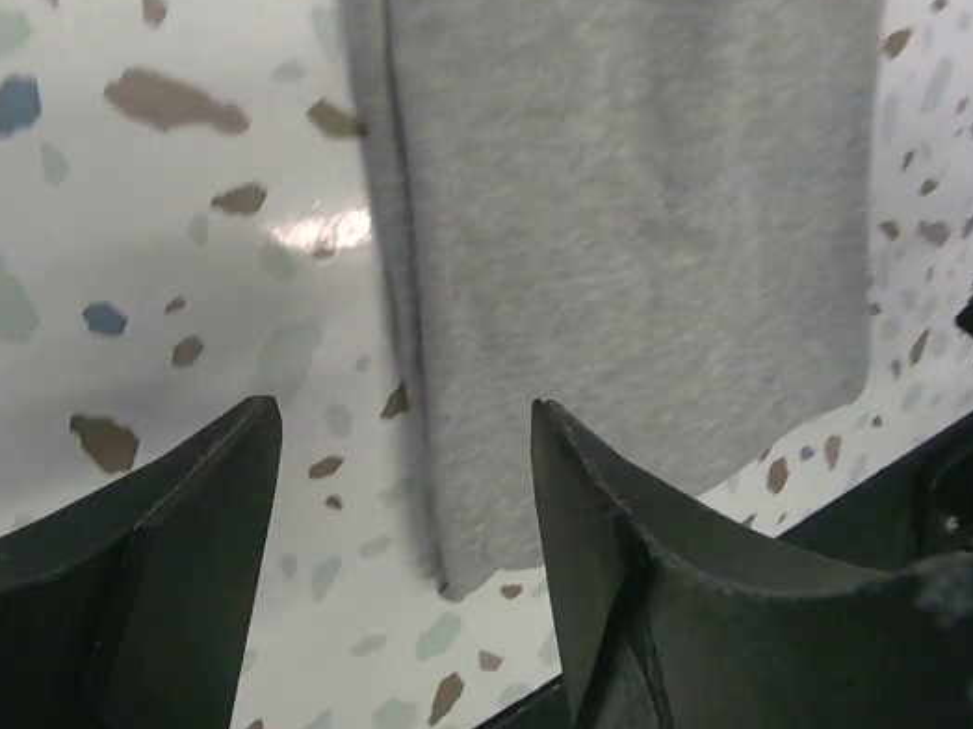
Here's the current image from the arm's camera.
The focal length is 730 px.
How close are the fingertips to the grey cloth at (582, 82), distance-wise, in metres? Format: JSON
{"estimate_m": 0.113}
